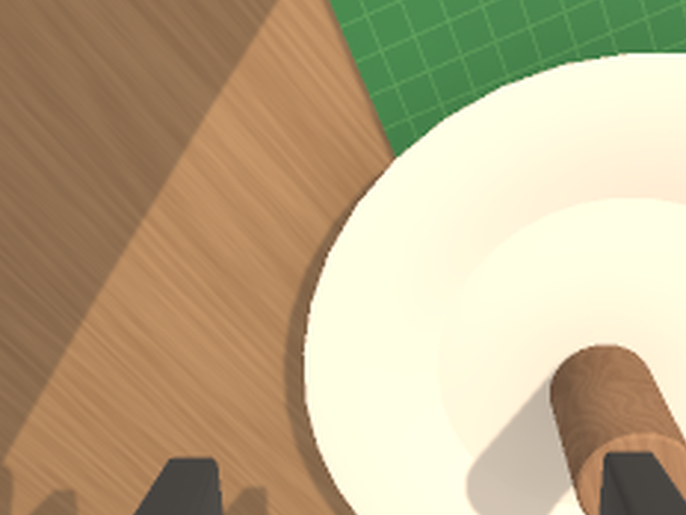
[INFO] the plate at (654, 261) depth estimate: 28.6 cm
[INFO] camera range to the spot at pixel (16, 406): 33.3 cm
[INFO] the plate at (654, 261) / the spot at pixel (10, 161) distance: 21.7 cm
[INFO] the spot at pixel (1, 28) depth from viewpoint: 28.4 cm
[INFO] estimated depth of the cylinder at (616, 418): 25.3 cm
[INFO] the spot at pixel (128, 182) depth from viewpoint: 29.8 cm
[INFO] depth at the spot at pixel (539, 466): 31.8 cm
